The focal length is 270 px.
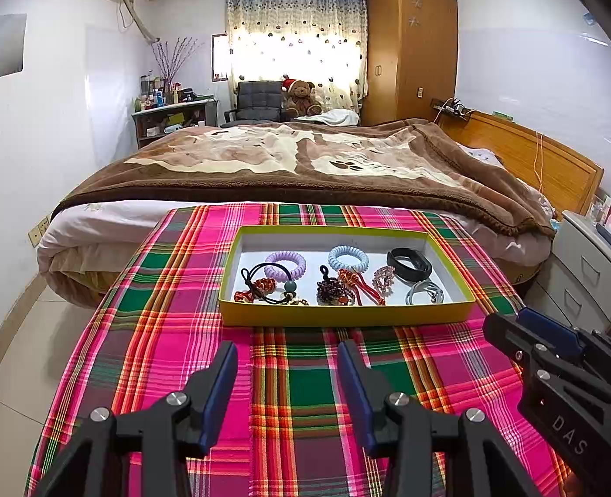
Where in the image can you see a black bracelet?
[410,269]

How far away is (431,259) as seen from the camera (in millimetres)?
363

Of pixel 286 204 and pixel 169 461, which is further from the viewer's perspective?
pixel 286 204

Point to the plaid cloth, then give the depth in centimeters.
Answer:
(290, 392), 19.6 centimeters

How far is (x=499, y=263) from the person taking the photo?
711mm

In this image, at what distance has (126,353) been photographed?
203 mm

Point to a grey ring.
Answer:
(428, 293)

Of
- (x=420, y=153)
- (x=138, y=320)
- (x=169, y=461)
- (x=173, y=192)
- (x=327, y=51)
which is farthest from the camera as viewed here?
(x=327, y=51)

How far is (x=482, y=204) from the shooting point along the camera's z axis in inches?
25.85

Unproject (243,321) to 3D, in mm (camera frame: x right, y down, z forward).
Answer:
(-60, 70, 247)

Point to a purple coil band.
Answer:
(286,264)

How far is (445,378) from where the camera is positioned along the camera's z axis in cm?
20.9

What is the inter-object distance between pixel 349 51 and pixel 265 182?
8.016 feet

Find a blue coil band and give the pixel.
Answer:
(349, 258)

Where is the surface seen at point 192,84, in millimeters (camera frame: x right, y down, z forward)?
(-1084, -1685, 2161)

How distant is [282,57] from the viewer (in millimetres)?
2148

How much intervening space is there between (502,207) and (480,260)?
1.794ft

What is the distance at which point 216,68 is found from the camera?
6.964 feet

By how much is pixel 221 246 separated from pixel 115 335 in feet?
0.63

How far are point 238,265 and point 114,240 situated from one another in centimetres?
41.7

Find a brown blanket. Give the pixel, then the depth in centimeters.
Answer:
[290,161], 94.1 centimeters

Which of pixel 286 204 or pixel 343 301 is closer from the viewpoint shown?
pixel 343 301

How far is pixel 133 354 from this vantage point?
0.666 feet
